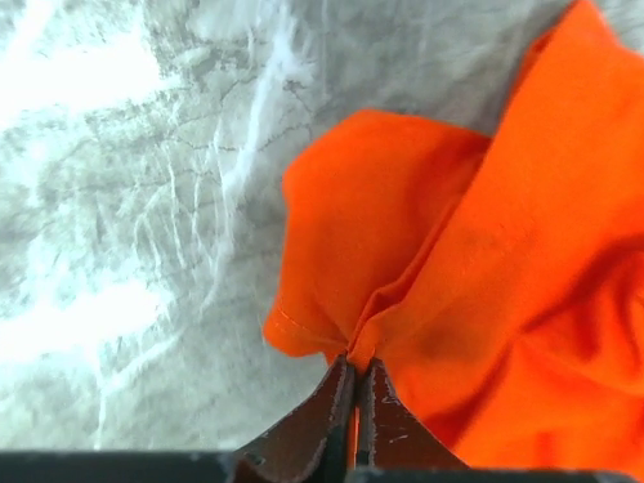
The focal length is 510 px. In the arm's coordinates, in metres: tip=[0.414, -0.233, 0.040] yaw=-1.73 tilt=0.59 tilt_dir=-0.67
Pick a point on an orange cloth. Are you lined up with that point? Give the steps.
Orange cloth: pixel (569, 285)
Going straight down, the gripper lands at: (343, 333)
Error right in the picture ~ 0.064 m
Error up in the picture ~ 0.022 m
Picture right, in the arm's axes = (cos(yaw), sin(yaw)) = (cos(-1.73), sin(-1.73)) = (-0.159, -0.987)
Picture up, in the arm's axes = (-sin(yaw), cos(yaw)) = (0.987, -0.159)
Move = error right * picture right + error up * picture up = 0.064 * (-0.159, -0.987) + 0.022 * (0.987, -0.159) = (0.012, -0.067) m
Goal = tip + move = (0.414, -0.233) + (0.012, -0.067) = (0.426, -0.300) m
Length of the move = sqrt(0.012**2 + (-0.067)**2) = 0.068 m
Lined up (within 0.02 m)? 0.068 >= 0.02, so no
